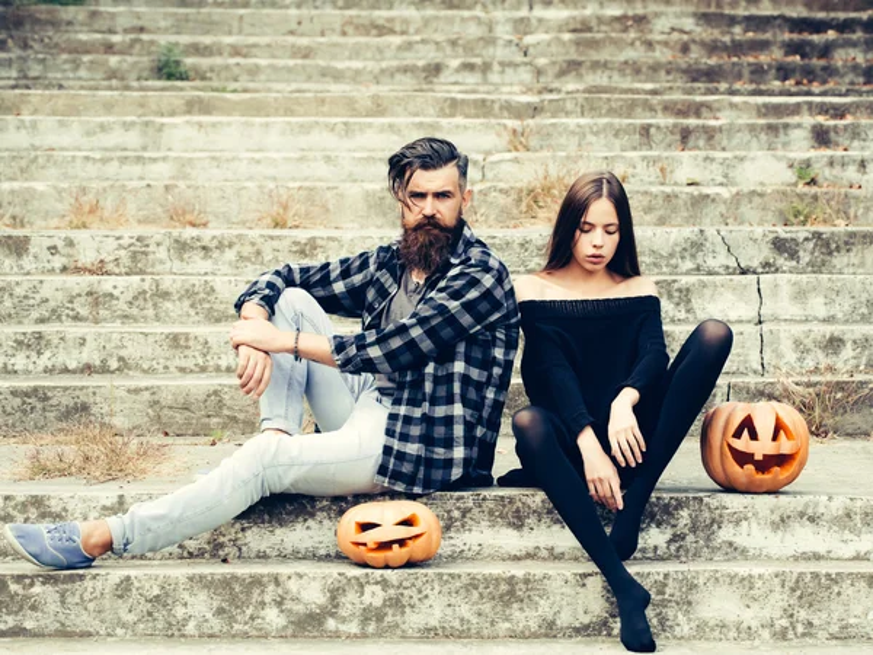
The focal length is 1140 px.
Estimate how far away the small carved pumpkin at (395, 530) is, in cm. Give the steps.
Opposite edges: (335, 534), (442, 534)
Actual size ≈ 31.9 cm
Size in pixels = 442 - 335 = 107 px
Depth = focal length * actual size / size in pixels = 1140 * 31.9 / 107 = 339.9 cm
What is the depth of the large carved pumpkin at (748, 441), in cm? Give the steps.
Opposite edges: (699, 447), (809, 447)
Actual size ≈ 35.2 cm
Size in pixels = 809 - 699 = 110 px
Depth = focal length * actual size / size in pixels = 1140 * 35.2 / 110 = 364.8 cm
